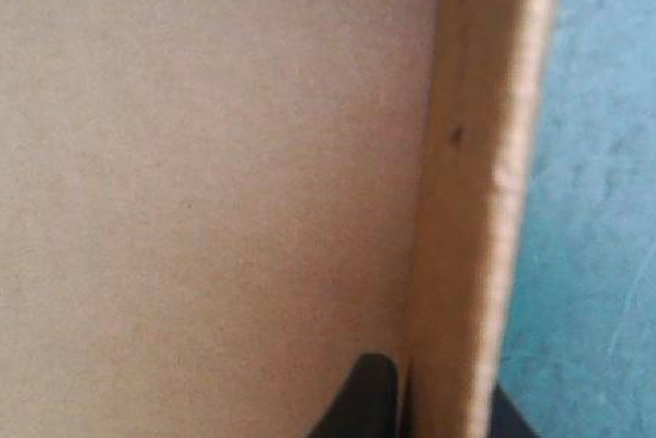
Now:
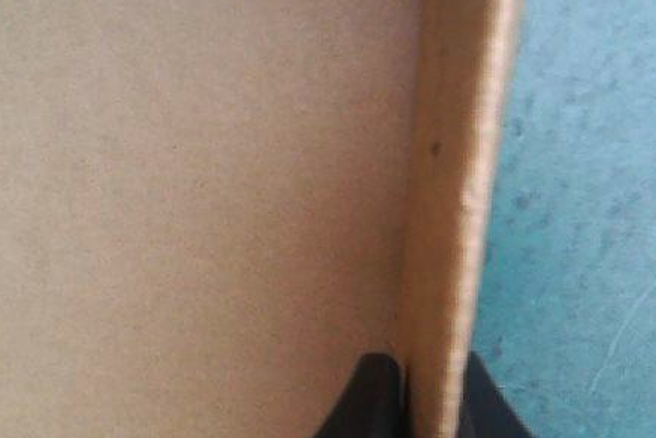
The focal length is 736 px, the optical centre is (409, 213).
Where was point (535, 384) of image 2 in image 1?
[546, 351]
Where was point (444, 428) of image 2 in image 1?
moved
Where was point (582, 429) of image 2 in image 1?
[601, 398]
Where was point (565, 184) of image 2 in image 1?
[557, 121]
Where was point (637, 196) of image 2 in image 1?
[639, 127]
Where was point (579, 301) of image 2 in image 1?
[584, 252]
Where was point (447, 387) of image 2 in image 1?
moved
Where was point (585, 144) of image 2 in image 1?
[575, 73]
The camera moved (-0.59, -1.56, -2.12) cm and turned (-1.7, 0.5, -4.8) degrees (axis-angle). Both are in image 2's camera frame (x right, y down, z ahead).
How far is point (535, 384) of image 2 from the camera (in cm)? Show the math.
Same point in image 1: (546, 351)
Lens distortion: small
Without the rotation = (546, 351) rotated by (1.7, -0.5, 4.8) degrees = (528, 339)
Shift in y = 339 - 384 = -45 px
Pixels from centre = 339 - 213 = 126 px
Depth = (focal length × move down - pixels from centre × move ahead) / shift = (736 × (-1.56) - 126 × (-2.12)) / (-45) = (-1148.16 - (-267.12)) / (-45) = -881.04 / (-45) = 19.6 cm
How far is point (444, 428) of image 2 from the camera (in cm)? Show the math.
Same point in image 1: it moved, so can't triangulate
Estimated depth ≈ 9.5 cm
